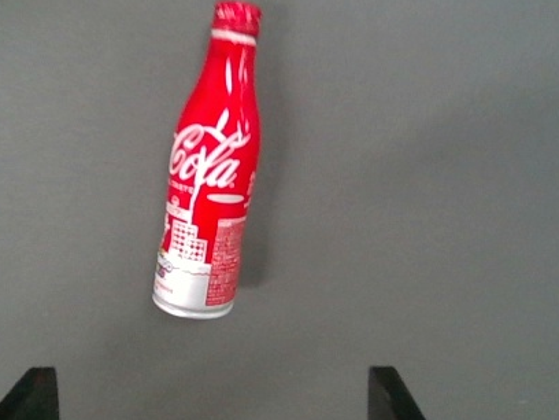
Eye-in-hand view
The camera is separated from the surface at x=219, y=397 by 38.4 cm.
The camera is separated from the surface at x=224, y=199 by 29.9 cm.
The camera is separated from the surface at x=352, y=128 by 34.8 cm.
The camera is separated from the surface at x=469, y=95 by 35.0 cm.
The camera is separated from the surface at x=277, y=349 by 37.9 cm.
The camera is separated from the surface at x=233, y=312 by 36.9 cm.
